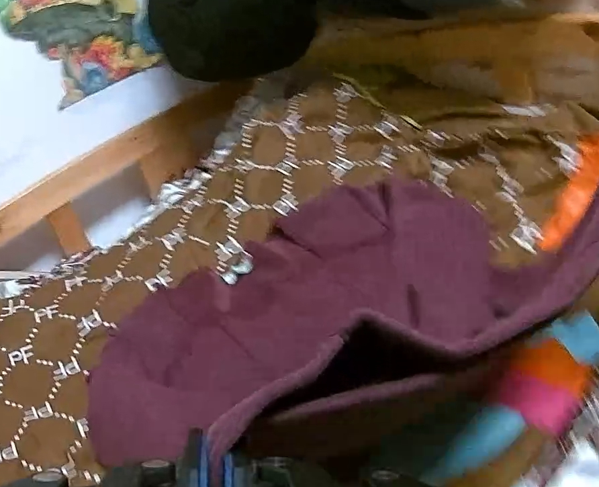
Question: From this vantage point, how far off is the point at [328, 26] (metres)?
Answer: Close to 0.795 metres.

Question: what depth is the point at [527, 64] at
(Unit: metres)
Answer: 0.652 metres or so.

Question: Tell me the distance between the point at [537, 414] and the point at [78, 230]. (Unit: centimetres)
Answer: Best guess: 71.5 centimetres.

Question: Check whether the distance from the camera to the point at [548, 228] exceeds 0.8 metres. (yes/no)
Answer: no

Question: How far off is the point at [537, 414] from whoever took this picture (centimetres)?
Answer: 30.9 centimetres or so.

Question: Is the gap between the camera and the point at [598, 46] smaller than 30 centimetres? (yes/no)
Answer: no

